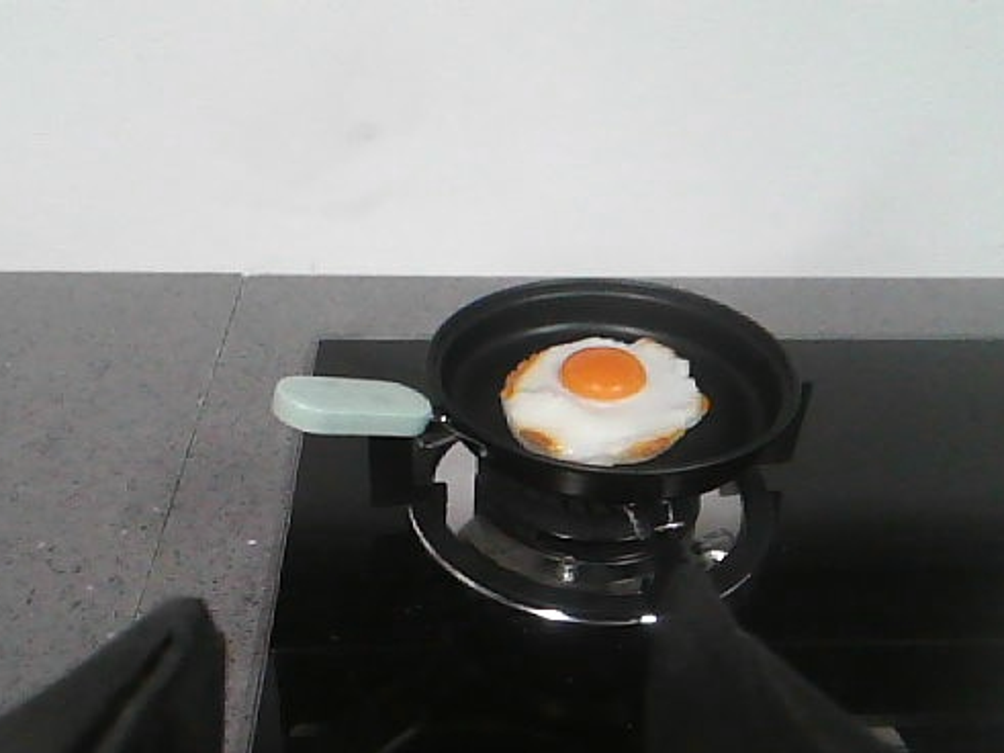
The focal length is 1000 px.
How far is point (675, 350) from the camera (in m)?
0.491
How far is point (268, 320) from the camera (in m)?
0.660
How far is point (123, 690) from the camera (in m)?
0.091
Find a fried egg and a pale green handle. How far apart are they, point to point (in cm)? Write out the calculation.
Fried egg: at (591, 400), depth ≈ 44.9 cm
Pale green handle: at (315, 404), depth ≈ 36.6 cm
Offset across the image ≈ 11.2 cm
Depth offset = 44.9 - 36.6 = 8.3 cm
Straight-line distance = √(offset across the image² + depth offset²) = √(11.2² + 8.3²) = 13.9 cm
